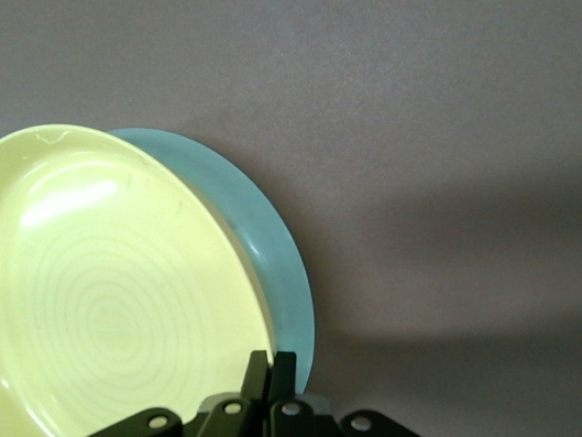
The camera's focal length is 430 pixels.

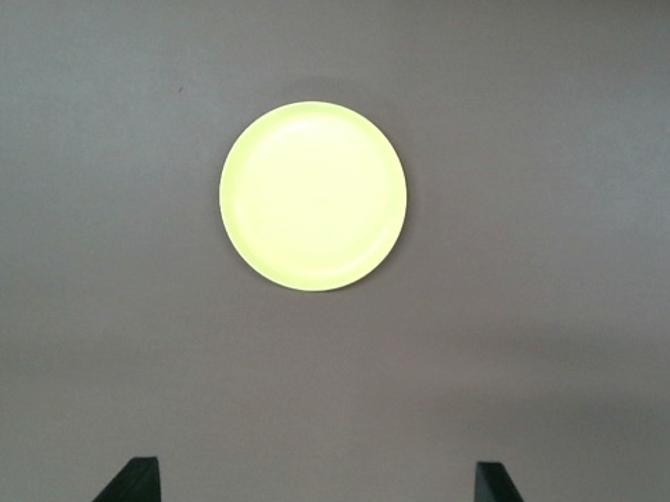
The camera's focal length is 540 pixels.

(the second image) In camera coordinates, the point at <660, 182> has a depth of 52.1 cm.
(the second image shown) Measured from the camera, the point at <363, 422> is 55.9 cm away.
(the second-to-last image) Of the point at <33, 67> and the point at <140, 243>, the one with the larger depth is the point at <33, 67>.
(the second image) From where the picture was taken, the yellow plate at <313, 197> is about 54.4 cm away.
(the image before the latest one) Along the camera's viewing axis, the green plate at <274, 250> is 18.1 cm out.
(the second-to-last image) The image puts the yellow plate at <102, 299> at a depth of 20.2 cm.
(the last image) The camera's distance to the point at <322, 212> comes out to 54.4 cm.
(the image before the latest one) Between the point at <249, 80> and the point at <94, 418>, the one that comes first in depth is the point at <249, 80>.
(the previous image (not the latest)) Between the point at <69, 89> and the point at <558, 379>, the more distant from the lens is the point at <69, 89>.
